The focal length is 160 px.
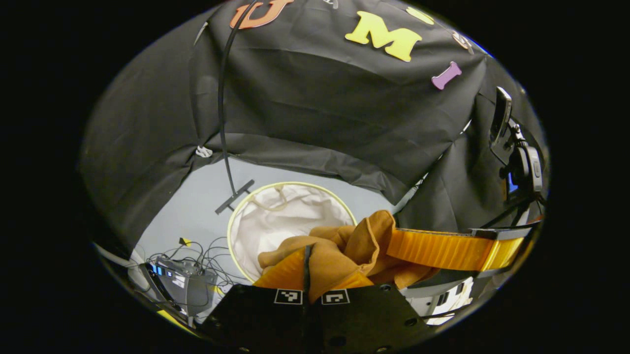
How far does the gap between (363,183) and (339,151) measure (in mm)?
357

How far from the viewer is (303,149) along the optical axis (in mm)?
1006

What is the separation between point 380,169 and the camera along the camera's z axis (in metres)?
1.089

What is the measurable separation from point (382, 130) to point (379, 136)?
4.9cm

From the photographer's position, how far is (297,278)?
8.3 cm

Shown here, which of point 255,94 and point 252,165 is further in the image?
point 252,165

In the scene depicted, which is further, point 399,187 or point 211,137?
point 399,187

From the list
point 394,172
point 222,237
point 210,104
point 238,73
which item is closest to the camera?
point 238,73

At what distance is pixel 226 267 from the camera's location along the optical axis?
702 millimetres

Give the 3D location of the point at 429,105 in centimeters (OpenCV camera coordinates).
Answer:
(58.8, -45.0, 59.1)

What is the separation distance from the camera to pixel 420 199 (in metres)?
0.909

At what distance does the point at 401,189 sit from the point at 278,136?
38.10 inches

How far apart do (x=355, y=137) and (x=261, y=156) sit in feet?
2.138

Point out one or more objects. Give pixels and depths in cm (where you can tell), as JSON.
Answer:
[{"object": "round laundry hamper", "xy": [275, 216]}, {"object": "pale grey floor", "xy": [197, 196], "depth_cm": 86.7}, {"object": "tan-brown garment", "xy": [344, 250]}, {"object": "small box", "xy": [184, 280]}]

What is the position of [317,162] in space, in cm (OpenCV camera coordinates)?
(-0.5, -13.7, 107.7)

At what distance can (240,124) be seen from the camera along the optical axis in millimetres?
803

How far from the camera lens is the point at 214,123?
0.779m

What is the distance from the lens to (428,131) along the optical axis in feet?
2.338
